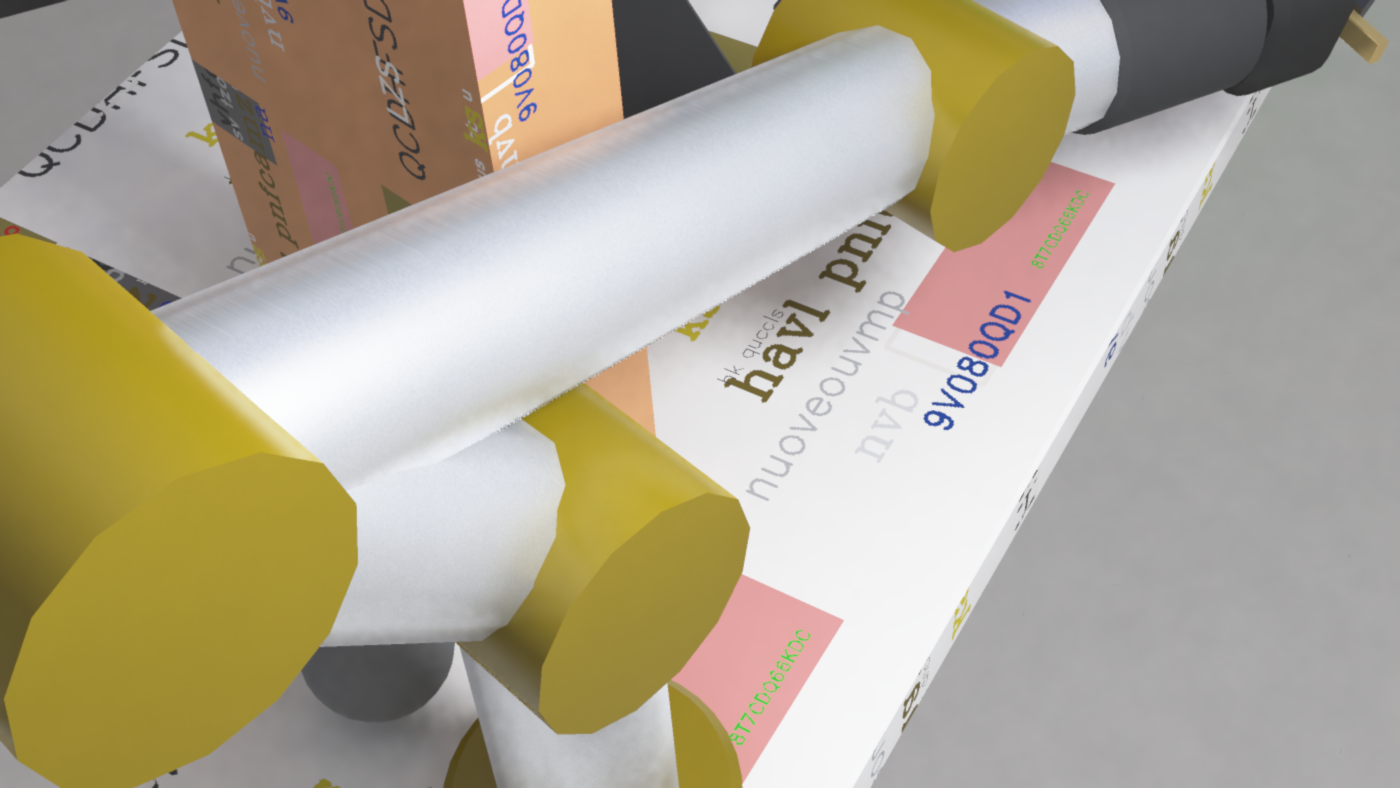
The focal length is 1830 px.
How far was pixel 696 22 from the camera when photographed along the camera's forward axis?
91.9 cm

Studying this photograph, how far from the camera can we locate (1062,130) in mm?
649

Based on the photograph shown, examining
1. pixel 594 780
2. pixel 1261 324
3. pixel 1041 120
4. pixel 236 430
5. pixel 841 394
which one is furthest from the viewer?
pixel 1261 324

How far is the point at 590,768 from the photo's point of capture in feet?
1.803

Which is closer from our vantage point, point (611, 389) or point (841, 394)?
point (611, 389)

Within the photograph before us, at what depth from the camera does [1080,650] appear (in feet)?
5.171

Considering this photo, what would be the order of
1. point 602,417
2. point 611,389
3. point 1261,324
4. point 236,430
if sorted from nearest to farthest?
point 236,430, point 602,417, point 611,389, point 1261,324

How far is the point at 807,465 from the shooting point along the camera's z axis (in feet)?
2.450

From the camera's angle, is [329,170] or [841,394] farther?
[841,394]

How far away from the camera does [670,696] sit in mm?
639

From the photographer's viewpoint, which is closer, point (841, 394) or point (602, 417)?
point (602, 417)

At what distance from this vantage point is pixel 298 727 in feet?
2.225

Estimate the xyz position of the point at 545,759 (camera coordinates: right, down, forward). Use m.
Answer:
(-0.046, 0.109, 0.545)

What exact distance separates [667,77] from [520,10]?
1.174 feet

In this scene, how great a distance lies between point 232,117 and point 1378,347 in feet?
4.520

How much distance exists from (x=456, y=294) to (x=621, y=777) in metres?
0.201

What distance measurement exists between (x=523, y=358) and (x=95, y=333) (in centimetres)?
11.1

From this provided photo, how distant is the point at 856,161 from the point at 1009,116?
0.082m

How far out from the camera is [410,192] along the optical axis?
618 mm

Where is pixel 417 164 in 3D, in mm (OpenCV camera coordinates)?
(-93, -75, 602)

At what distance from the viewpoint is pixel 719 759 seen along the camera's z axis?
622mm

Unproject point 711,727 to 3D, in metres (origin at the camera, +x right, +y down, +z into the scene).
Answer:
(0.004, 0.115, 0.631)

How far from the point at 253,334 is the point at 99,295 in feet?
0.103
